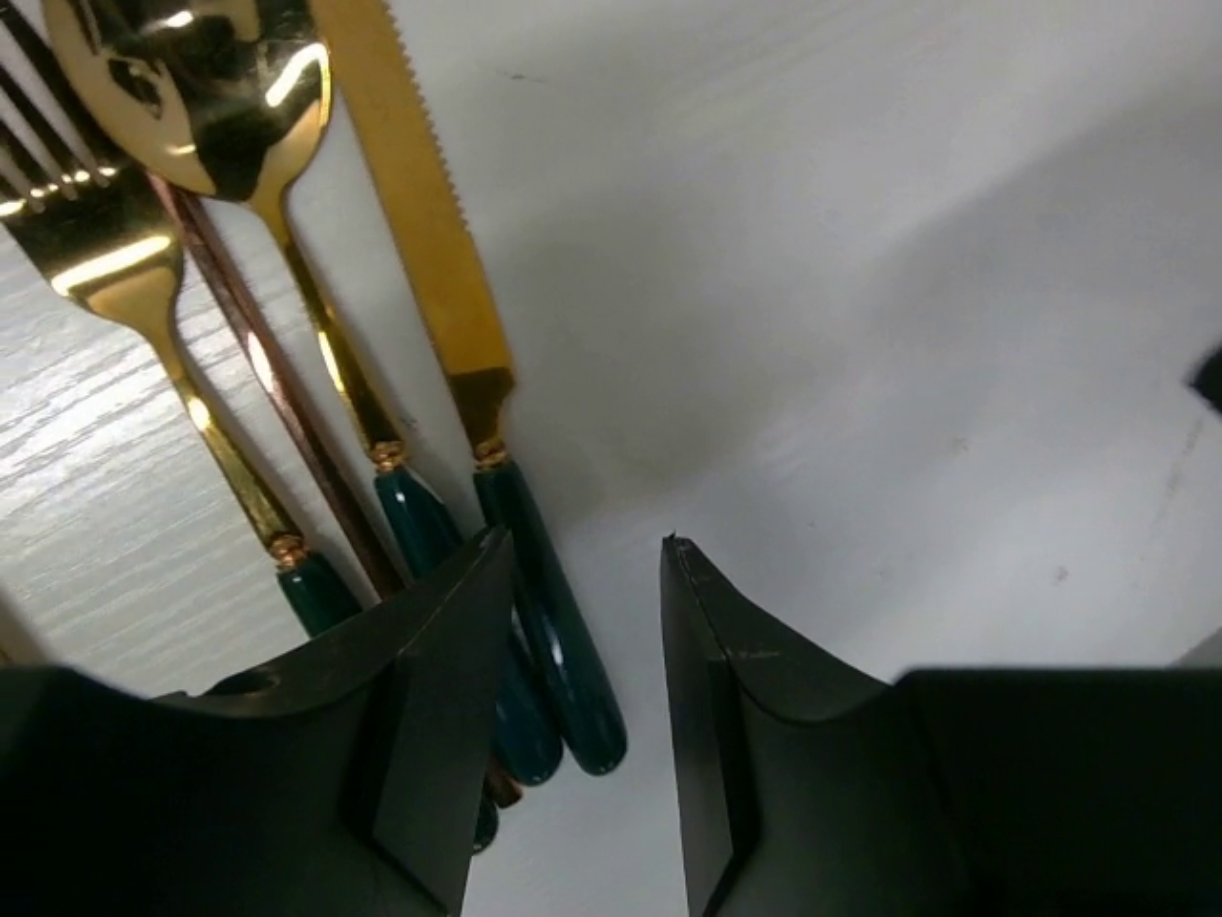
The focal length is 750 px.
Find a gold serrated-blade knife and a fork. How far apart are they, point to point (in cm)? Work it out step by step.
Gold serrated-blade knife: at (434, 243), depth: about 14.8 cm
Fork: at (90, 224), depth: about 12.8 cm
Gap in the image plane: about 5.5 cm
Depth gap = 14.8 - 12.8 = 2.0 cm
Total distance = sqrt(gap in the image plane^2 + depth gap^2) = sqrt(5.5^2 + 2.0^2) = 5.9 cm
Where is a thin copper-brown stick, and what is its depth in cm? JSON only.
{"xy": [277, 377], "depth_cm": 14.4}
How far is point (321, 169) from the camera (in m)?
0.140
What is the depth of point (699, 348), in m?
0.172
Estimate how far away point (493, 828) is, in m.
0.177
